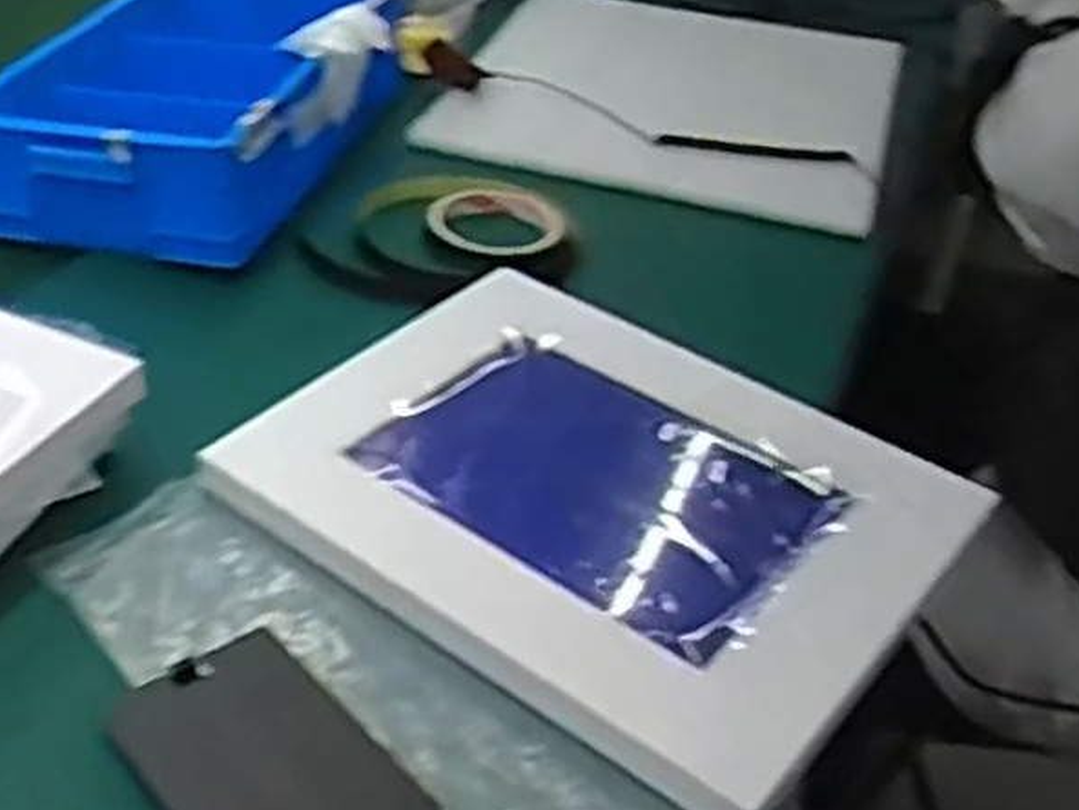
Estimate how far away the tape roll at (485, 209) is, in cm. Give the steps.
Endpoints: (424, 224), (570, 225)
True span ~ 9.6 cm
Apparent span = sqrt((570 - 424)**2 + (225 - 224)**2) = 146 px
Focal length ~ 1370 px
Distance = focal length * true span / apparent span = 1370 * 9.6 / 146 = 90.1 cm
